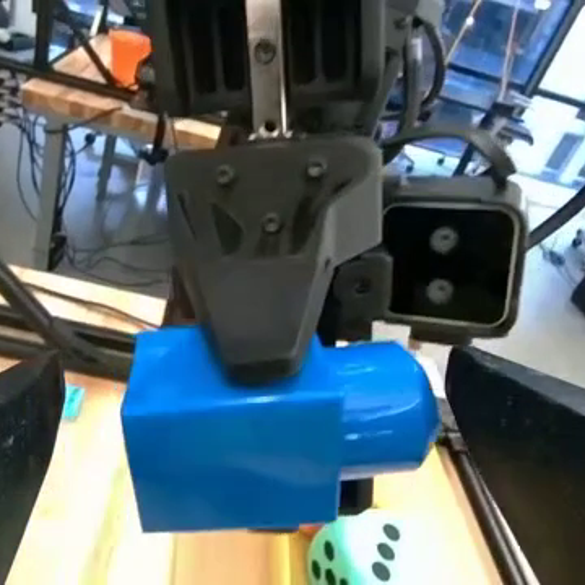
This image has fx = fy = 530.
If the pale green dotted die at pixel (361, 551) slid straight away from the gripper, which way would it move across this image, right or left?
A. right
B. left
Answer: A
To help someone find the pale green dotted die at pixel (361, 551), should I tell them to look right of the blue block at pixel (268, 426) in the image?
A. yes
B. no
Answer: A
